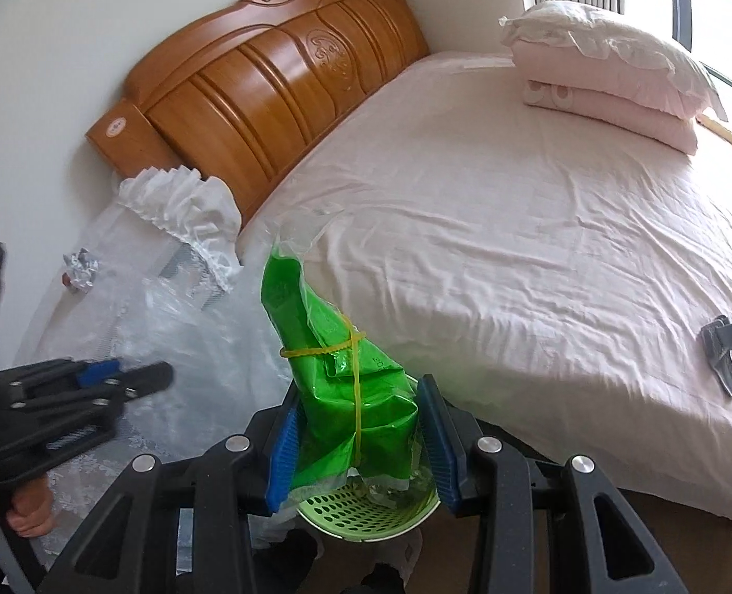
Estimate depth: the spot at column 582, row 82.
approx. 61.6 cm
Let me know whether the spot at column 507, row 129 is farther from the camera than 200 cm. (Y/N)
N
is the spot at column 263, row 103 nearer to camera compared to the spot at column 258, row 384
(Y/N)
N
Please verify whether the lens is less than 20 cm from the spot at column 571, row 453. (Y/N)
N
